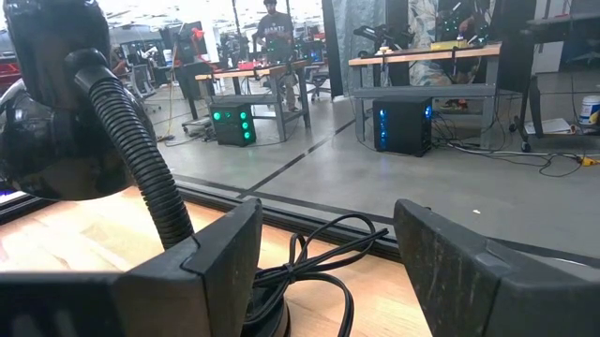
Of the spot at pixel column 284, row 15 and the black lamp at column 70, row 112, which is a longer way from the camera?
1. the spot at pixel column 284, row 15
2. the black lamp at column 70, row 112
1.
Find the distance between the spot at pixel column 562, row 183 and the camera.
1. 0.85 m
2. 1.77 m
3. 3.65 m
2.
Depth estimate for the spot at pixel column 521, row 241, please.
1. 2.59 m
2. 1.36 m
2.
